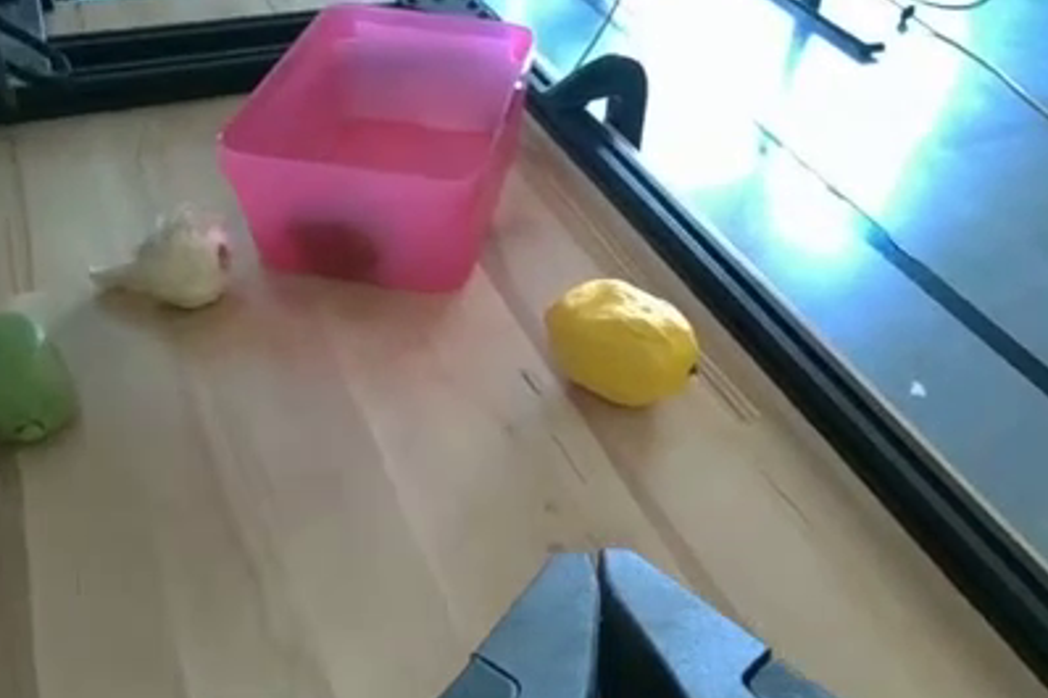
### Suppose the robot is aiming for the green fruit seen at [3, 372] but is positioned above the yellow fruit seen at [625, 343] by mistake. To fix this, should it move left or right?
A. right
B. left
B

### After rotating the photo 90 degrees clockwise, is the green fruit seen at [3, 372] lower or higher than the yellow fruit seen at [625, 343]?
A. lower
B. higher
B

